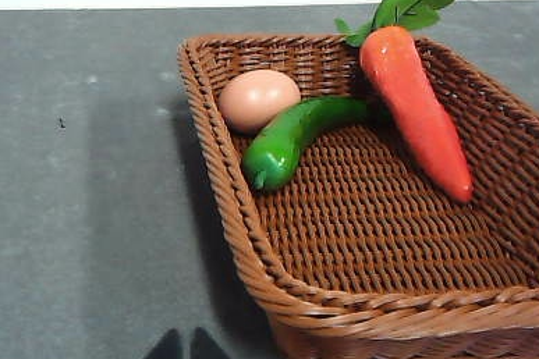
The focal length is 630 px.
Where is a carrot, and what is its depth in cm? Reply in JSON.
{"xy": [389, 54], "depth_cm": 42.3}
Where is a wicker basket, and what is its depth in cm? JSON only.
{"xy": [379, 277], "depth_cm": 31.8}
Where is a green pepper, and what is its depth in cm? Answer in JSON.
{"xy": [270, 157], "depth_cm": 35.7}
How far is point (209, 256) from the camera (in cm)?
34.5
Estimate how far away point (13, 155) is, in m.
0.43
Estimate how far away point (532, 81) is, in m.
0.58
